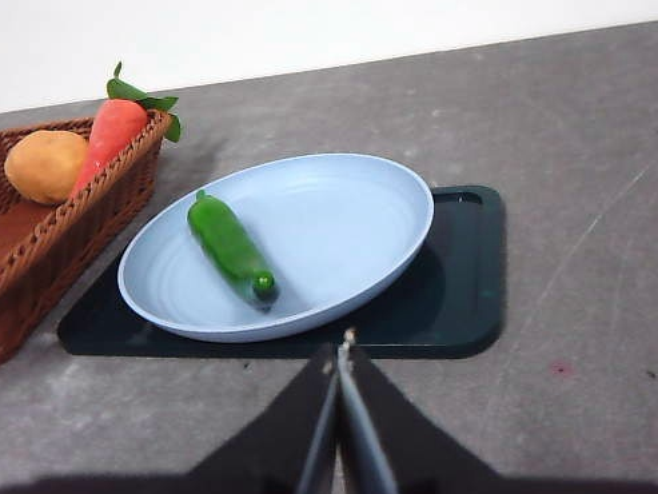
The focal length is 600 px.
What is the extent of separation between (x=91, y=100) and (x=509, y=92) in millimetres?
566

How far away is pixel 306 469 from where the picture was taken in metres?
0.083

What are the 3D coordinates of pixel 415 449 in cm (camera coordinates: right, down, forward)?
(1.2, 2.9, 8.6)

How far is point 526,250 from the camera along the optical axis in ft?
1.157

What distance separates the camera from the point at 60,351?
1.206 feet

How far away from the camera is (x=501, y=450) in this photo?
0.246 metres

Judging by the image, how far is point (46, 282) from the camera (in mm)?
385

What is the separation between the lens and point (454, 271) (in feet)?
1.132

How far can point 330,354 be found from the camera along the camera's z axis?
4.78 inches

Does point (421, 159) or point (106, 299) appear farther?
point (421, 159)

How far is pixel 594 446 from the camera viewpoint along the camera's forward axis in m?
0.239

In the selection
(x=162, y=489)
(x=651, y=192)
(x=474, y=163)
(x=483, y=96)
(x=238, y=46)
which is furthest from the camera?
(x=238, y=46)

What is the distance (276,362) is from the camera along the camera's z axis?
12.58 inches

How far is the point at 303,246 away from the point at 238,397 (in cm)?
12.0

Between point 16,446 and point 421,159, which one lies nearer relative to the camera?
point 16,446

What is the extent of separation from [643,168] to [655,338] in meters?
0.163

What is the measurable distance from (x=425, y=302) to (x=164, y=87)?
1.960 ft

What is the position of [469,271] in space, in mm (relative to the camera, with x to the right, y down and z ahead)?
(80, 14, 342)

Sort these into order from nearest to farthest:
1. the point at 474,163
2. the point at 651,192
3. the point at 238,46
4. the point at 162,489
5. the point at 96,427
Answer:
the point at 162,489, the point at 96,427, the point at 651,192, the point at 474,163, the point at 238,46

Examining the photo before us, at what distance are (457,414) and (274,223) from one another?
203mm

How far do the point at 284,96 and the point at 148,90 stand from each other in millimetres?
232

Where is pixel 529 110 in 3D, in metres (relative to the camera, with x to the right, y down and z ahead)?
(0.172, -0.118, 0.514)

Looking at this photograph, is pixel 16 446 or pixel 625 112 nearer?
pixel 16 446
